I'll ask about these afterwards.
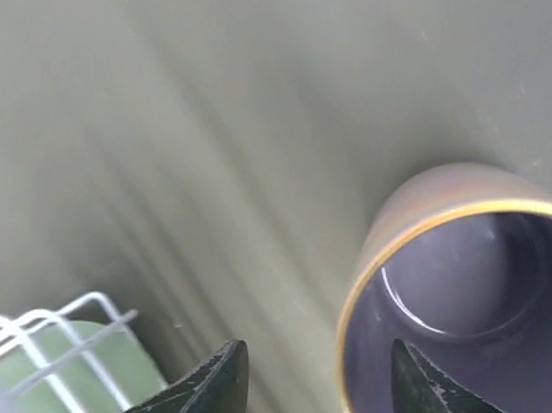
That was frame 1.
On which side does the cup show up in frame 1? right
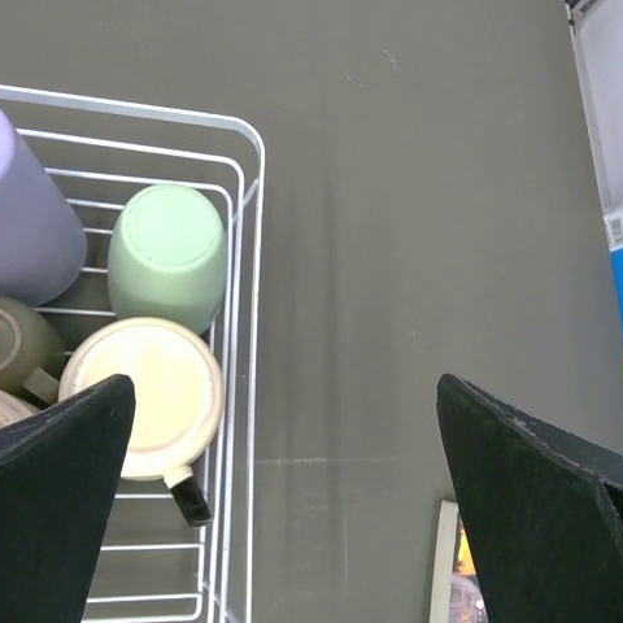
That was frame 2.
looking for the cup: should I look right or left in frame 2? left
